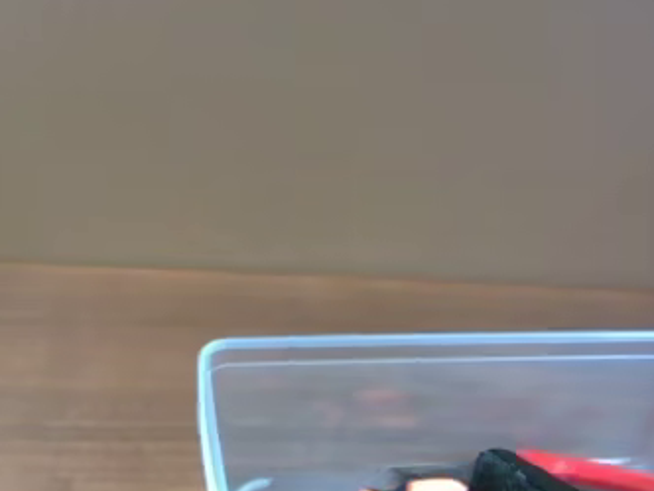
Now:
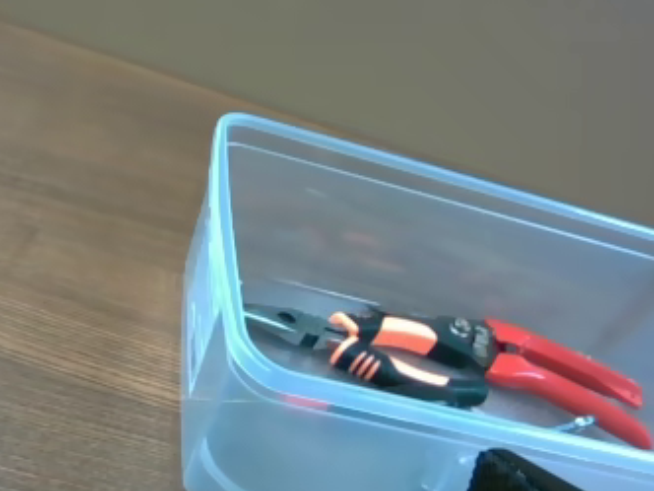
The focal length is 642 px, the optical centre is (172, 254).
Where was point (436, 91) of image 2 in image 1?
[414, 217]
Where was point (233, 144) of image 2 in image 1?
[219, 368]
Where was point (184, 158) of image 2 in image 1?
[194, 355]
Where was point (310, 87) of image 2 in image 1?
[297, 243]
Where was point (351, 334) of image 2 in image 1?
out of view
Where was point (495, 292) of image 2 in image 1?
[517, 423]
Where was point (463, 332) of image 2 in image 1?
hidden
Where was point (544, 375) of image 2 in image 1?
out of view
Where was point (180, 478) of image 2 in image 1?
out of view
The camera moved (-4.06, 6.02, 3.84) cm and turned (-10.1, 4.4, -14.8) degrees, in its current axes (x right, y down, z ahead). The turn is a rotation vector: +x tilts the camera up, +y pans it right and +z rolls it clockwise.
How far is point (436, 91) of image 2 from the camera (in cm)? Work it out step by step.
Match in image 1: (414, 217)
Lens distortion: small
With the camera's turn undone = (414, 217) rotated by (10.1, -4.4, 14.8) degrees = (379, 162)
Parallax in y = 162 − 91 = 71 px
Pixels from centre = 162 − 254 = -92 px
Depth = (focal length × move down − pixels from centre × move ahead) / parallax = (642 × 6.02 − (-92) × 3.84) / 71 = (3864.84 − (-353.28)) / 71 = 4218.12 / 71 = 59.4 cm
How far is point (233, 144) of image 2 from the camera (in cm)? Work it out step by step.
Match in image 1: (219, 368)
Lens distortion: small
With the camera's turn undone = (219, 368) rotated by (10.1, -4.4, 14.8) degrees = (154, 257)
Parallax in y = 257 − 144 = 113 px
Pixels from centre = 257 − 254 = 3 px
Depth = (focal length × move down − pixels from centre × move ahead) / parallax = (642 × 6.02 − 3 × 3.84) / 113 = (3864.84 − 11.52) / 113 = 3853.32 / 113 = 34.1 cm
